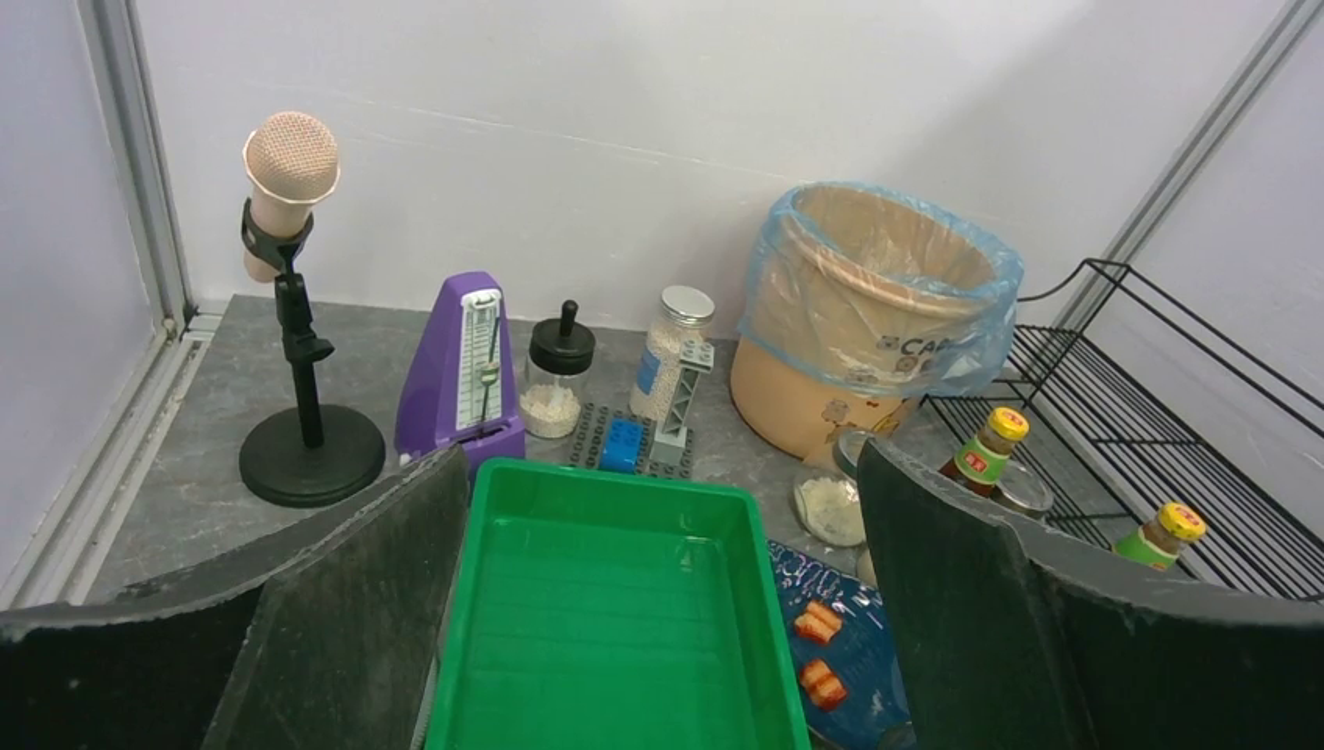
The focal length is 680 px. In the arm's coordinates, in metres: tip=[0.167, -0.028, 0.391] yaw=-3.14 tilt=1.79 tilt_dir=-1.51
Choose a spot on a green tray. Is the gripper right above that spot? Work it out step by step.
Green tray: pixel (619, 633)
Going straight down, the gripper lands: below the image
Offset right in the image ≈ 0.057 m
Offset up in the image ≈ 0.201 m
Image right, in the arm's axes = (cos(yaw), sin(yaw)) = (cos(-3.14), sin(-3.14)) = (-1.000, -0.002)
Image up, in the arm's axes = (-sin(yaw), cos(yaw)) = (0.002, -1.000)
Move = offset right × image right + offset up × image up = 0.057 × (-1.000, -0.002) + 0.201 × (0.002, -1.000) = (-0.057, -0.201) m
New position = tip + move = (0.167, -0.028) + (-0.057, -0.201) = (0.110, -0.229) m
Distance to move = √((-0.057)² + (-0.201)²) = 0.209 m
Lined up (within 0.02 m)? 0.209 ≥ 0.02, so no
